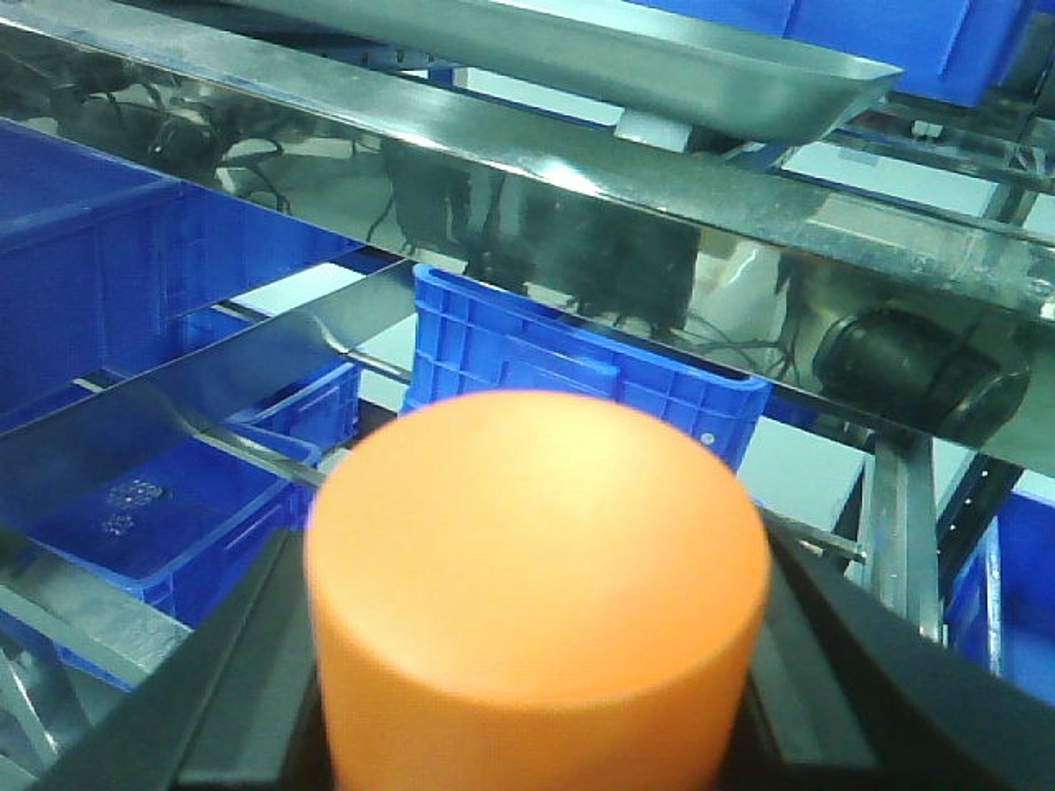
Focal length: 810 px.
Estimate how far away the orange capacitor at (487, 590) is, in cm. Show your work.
Real size ≈ 4.7 cm
Edge pixels: (309, 590), (767, 590)
Size in pixels = 767 - 309 = 458 px
Distance from the camera = focal length × real size / size in pixels = 810 × 4.7 / 458 = 8.3 cm
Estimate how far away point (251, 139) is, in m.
0.251
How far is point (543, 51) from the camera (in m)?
0.245
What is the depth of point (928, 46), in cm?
52.2
